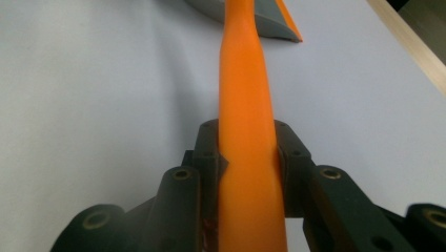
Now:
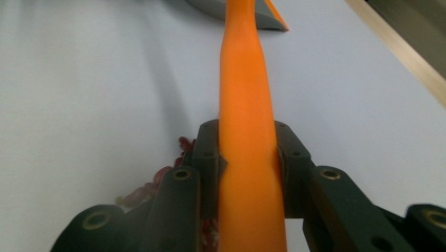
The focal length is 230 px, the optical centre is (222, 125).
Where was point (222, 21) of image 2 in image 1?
[222, 23]
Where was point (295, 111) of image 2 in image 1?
hidden
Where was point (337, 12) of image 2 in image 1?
[363, 22]
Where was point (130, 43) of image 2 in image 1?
[100, 43]
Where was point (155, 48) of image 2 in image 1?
[129, 51]
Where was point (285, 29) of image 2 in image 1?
[298, 40]
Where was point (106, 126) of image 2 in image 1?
[36, 153]
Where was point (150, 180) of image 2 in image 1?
hidden
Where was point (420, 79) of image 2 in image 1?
out of view
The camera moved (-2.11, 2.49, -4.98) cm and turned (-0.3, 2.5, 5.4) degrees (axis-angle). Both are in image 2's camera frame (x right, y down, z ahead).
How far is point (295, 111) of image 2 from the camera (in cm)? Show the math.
In image 1: hidden, so can't triangulate
Depth by eye ≈ 22.3 cm
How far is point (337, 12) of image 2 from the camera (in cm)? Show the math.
In image 1: (363, 22)
Lens distortion: small
Corrected for the turn = (363, 22) rotated by (0.3, -2.5, -5.4) degrees = (340, 11)
Parallax in x = 340 − 337 = 3 px, too small to triangulate
Depth by eye ≈ 36.0 cm
